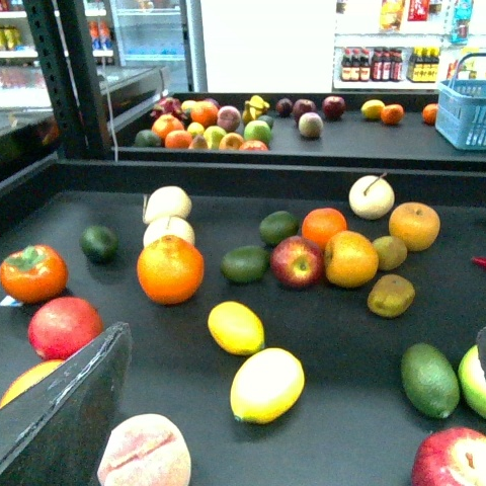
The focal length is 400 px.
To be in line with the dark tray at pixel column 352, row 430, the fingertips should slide 8.4 cm to the right.
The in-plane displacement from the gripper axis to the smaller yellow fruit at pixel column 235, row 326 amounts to 5.1 cm to the left and 27.7 cm down.
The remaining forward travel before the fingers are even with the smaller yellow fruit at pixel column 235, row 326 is 32.2 cm.
